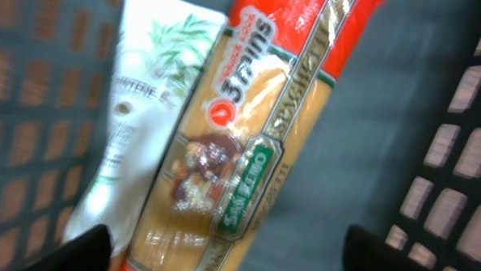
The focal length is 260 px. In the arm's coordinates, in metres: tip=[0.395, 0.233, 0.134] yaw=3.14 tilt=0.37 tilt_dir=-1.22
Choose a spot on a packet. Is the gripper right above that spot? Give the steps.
Packet: at (284, 49)
Spot straight below the gripper: (239, 183)
Offset right in the picture ≈ 0.027 m
Offset up in the picture ≈ 0.086 m
Picture right, in the arm's axes = (cos(yaw), sin(yaw)) = (cos(3.14), sin(3.14)) = (-1.000, 0.002)
Picture up, in the arm's axes = (-sin(yaw), cos(yaw)) = (-0.002, -1.000)
Move = offset right * picture right + offset up * picture up = 0.027 * (-1.000, 0.002) + 0.086 * (-0.002, -1.000) = (-0.027, -0.086) m
Goal = tip + move = (0.395, 0.233) + (-0.027, -0.086) = (0.368, 0.147) m
Distance to move = sqrt((-0.027)^2 + (-0.086)^2) = 0.090 m
Lined up (within 0.02 m)? 0.090 >= 0.02, so no
